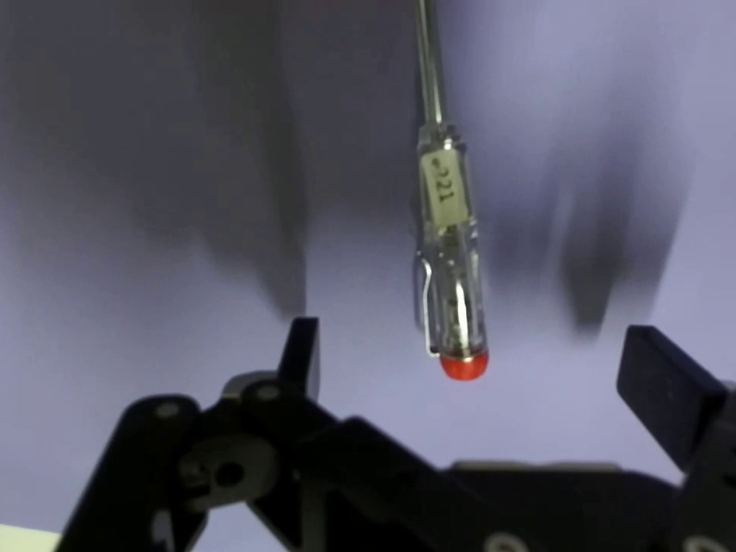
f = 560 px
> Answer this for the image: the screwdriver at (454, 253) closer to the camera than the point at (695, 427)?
No.
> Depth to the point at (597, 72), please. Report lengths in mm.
~151 mm.
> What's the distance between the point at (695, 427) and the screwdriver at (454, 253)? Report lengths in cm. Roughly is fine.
~7 cm.
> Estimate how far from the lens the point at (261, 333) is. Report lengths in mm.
~182 mm.
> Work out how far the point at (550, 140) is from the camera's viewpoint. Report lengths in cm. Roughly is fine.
~16 cm.
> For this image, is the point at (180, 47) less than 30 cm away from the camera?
Yes.
